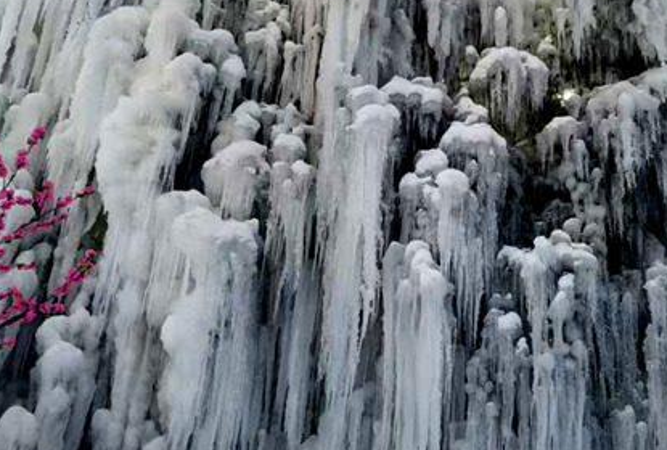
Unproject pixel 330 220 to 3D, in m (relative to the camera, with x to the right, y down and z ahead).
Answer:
(-0.01, -0.03, 4.40)

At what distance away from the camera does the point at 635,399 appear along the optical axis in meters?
3.98

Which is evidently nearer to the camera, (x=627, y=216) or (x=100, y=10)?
(x=627, y=216)

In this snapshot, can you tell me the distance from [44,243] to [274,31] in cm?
189

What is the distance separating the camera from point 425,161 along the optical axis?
14.4ft

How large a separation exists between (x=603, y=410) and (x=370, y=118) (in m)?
1.97

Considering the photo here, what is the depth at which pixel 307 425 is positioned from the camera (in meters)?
4.33

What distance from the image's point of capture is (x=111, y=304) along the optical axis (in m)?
4.44

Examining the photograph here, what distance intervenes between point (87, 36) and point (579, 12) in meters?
3.16

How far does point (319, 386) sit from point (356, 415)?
297 millimetres

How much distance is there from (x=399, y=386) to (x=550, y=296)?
921 mm

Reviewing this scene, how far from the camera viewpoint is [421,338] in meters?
4.02

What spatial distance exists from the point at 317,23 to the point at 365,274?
179cm

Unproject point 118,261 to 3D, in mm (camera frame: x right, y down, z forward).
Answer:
(-1160, 182, 4462)

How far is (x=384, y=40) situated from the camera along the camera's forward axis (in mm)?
4994

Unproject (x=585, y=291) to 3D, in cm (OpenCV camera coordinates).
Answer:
(135, 35, 414)

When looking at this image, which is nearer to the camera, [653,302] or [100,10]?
[653,302]

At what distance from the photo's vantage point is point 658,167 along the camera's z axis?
436cm

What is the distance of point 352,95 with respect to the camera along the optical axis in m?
4.57

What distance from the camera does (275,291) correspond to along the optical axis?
4.38 metres

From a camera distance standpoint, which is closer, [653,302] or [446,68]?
[653,302]
